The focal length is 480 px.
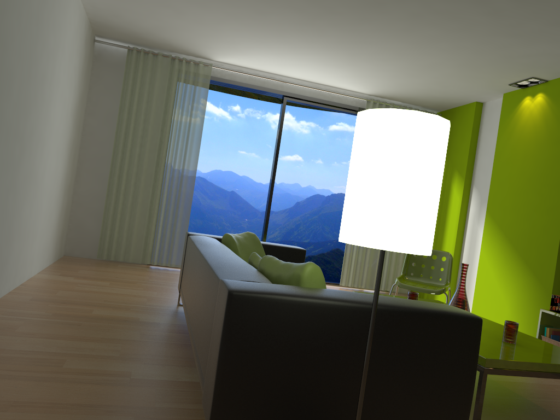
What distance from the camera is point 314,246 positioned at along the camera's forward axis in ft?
41.7

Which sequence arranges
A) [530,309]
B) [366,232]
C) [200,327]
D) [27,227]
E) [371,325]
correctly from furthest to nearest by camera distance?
[530,309] > [27,227] > [200,327] > [371,325] > [366,232]

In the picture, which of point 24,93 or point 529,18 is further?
point 529,18

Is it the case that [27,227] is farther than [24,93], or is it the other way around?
[27,227]

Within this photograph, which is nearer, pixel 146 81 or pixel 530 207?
pixel 530 207

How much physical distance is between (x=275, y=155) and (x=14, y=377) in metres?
4.67

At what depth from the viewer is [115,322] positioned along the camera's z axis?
3.28m

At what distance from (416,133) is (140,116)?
5.03 m

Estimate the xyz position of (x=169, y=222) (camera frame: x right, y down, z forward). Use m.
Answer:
(-1.36, 0.16, 5.98)

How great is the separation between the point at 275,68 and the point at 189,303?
12.6ft

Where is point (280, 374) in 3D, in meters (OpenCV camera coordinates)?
(0.00, 0.57, 1.67)

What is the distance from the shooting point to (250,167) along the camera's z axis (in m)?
12.6

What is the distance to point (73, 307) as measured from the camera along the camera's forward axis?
3.53 meters

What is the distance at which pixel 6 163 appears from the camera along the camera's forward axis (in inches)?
125

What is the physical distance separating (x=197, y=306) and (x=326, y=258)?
10291mm

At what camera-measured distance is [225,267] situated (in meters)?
2.21

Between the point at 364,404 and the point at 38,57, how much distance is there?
3270mm

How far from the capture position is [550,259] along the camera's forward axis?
4.62 metres

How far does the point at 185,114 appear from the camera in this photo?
5.98 m

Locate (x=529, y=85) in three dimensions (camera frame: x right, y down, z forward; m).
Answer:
(2.68, -1.34, 5.21)

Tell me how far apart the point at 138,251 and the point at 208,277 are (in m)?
3.92

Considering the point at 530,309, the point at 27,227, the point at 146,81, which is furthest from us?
the point at 146,81

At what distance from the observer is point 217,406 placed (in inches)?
64.1
